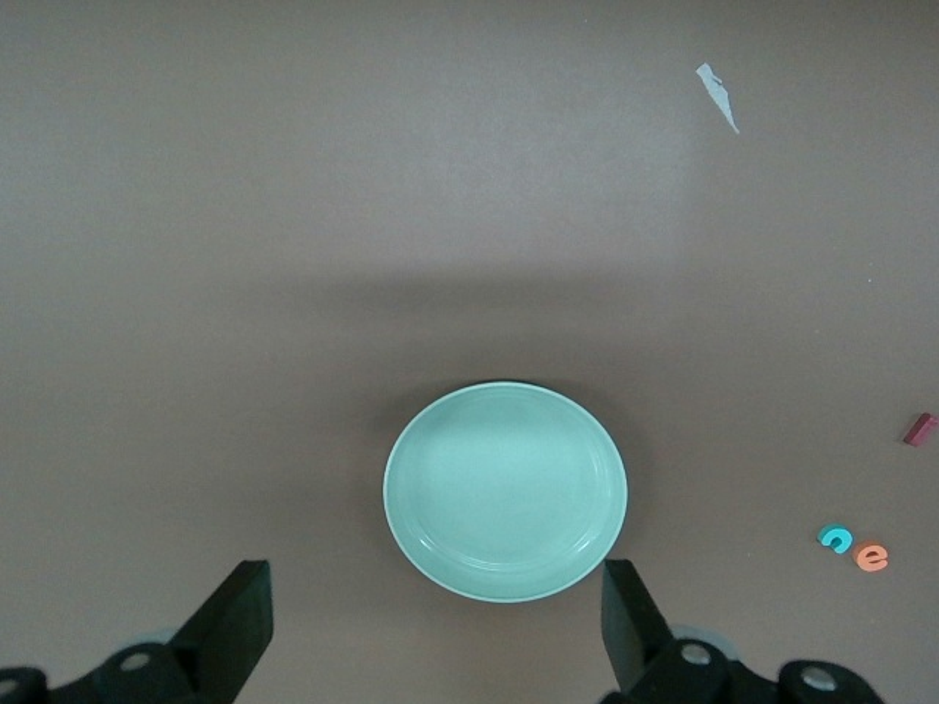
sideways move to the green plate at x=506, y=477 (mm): right: 37
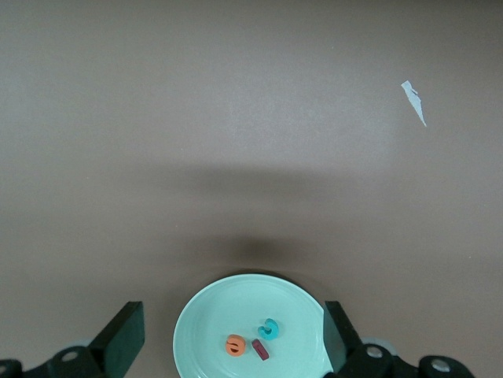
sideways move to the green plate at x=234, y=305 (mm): left: 14
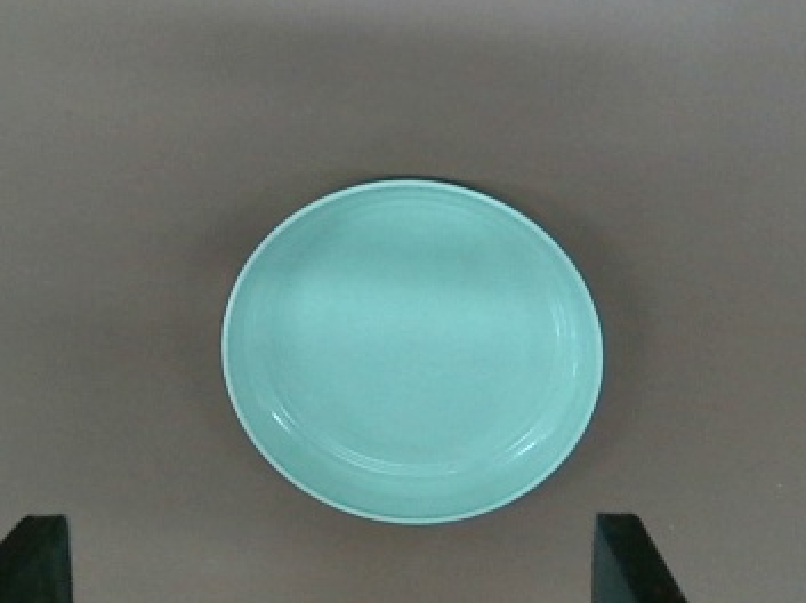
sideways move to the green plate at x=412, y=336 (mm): right: 21
